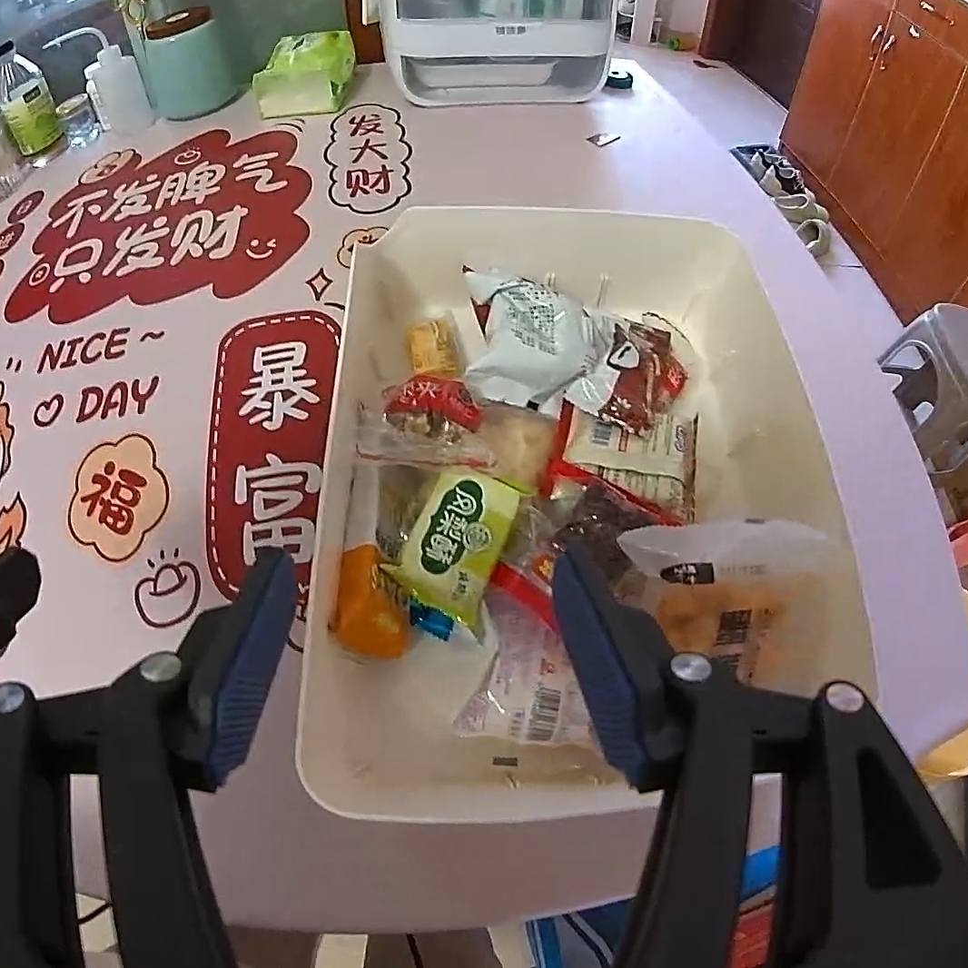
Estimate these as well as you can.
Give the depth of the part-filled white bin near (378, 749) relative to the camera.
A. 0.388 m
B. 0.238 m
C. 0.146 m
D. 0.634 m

B.

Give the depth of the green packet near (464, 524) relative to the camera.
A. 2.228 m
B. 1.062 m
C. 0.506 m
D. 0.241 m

D.

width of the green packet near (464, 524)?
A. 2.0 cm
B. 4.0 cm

B.

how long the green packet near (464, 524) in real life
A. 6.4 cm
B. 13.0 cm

A.

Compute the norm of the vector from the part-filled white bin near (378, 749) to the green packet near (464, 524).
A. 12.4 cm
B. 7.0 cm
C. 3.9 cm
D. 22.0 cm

A.

